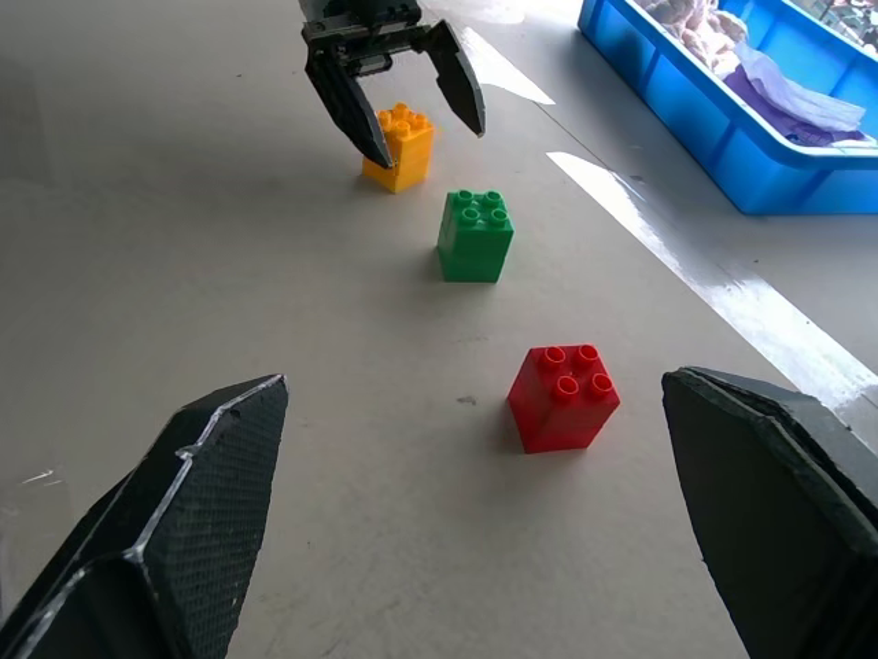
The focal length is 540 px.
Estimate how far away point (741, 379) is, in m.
0.087
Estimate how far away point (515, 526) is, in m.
0.206
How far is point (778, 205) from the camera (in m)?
0.395
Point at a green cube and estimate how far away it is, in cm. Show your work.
Position in the image: (476, 232)
Endpoints: (474, 280), (477, 194)
Size in the image = sqrt((477 - 474)^2 + (280 - 194)^2) = 86 px
Real size: about 4.6 cm
Distance from the camera = focal length * real size / size in the image = 540 * 4.6 / 86 = 28.9 cm
